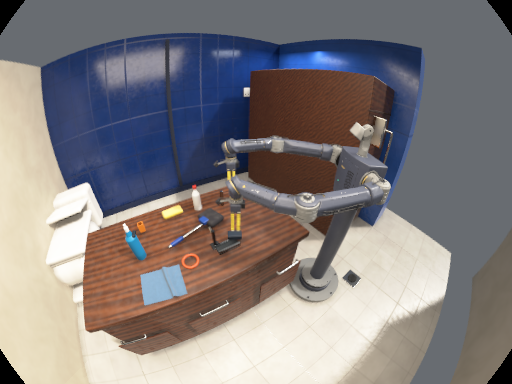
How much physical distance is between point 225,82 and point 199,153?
1.269m

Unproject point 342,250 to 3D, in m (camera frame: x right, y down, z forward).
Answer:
(1.085, 0.734, 2.010)

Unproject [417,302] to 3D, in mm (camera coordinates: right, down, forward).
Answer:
(1882, 1288, 1213)

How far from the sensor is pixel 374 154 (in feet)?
5.898

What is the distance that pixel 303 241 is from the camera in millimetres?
2155

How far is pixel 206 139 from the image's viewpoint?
2859mm

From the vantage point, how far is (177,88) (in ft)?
7.088

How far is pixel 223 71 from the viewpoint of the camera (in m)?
2.405

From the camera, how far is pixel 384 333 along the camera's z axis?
3.433 ft

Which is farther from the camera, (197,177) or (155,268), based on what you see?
(197,177)

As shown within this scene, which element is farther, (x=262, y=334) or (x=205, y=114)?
(x=205, y=114)

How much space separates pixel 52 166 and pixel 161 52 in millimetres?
2192

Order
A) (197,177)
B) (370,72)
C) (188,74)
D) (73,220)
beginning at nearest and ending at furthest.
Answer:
(73,220), (370,72), (188,74), (197,177)

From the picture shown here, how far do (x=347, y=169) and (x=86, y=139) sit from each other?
9.989 feet

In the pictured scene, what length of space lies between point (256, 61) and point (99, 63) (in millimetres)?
2511

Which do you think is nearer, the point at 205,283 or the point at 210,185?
the point at 205,283

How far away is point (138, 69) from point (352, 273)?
3.720m

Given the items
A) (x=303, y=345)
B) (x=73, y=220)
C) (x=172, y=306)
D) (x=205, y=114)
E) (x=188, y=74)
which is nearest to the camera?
(x=172, y=306)

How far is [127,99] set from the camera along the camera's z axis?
5.923ft

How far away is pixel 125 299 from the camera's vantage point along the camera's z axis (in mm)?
653

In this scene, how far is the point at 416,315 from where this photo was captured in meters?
1.086

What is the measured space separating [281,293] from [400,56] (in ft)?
9.883

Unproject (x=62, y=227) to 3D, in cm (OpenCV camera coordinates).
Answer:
(-225.9, 41.4, 120.4)
